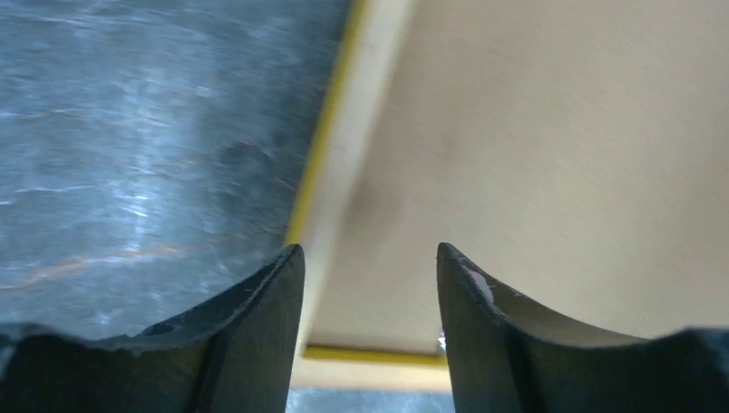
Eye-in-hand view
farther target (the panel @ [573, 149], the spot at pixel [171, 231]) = the panel @ [573, 149]
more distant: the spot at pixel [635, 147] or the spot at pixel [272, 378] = the spot at pixel [635, 147]
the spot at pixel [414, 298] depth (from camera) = 199mm
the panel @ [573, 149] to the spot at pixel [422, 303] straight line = 110mm
